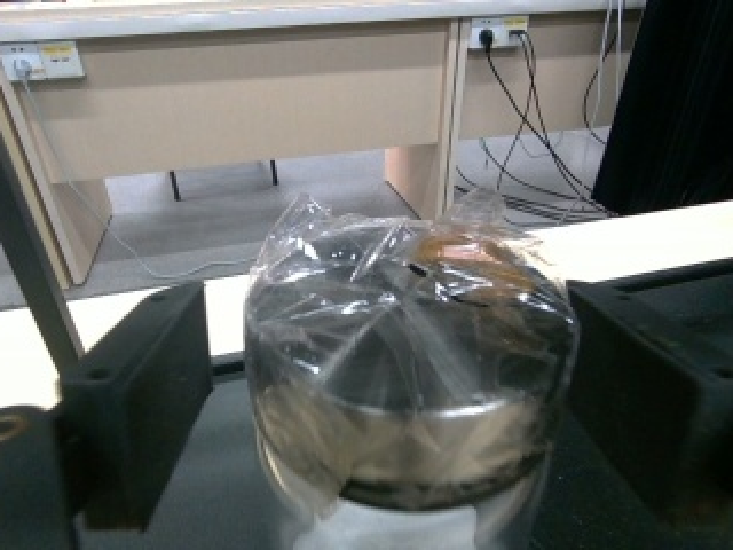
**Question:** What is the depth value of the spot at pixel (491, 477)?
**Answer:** 7.2 centimetres

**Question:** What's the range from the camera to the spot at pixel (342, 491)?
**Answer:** 6.2 centimetres

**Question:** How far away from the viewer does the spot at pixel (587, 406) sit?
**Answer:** 8.9 centimetres

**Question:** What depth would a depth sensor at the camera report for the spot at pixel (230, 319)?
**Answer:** 26.8 centimetres

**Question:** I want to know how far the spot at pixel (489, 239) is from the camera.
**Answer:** 7.3 centimetres

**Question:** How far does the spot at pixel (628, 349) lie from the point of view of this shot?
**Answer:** 7.8 centimetres

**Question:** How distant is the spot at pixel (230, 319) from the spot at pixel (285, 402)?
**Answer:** 20.6 centimetres

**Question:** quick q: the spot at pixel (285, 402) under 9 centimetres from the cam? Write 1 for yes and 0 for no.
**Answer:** 1

